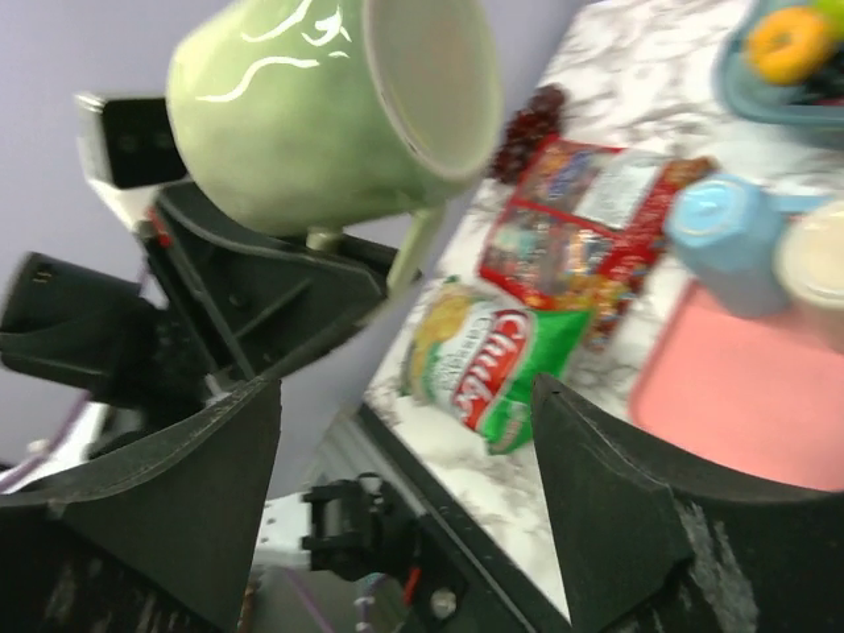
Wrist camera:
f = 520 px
Operator: In this picture, the pink tray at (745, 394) is left of the gripper or right?
A: left
B: right
Robot: B: right
Operator: In this picture, the pale-green ceramic mug is left of the gripper or right?
A: right
B: left
Robot: B: left
Operator: Along the tool's pointing axis, how far past the tip is the pale-green ceramic mug?
A: 25 mm
B: 63 mm
C: 40 mm
Robot: B: 63 mm
Operator: if the hand moves 80 mm straight ahead, does it still fall short of the pink tray
A: No
B: Yes
Robot: B: Yes
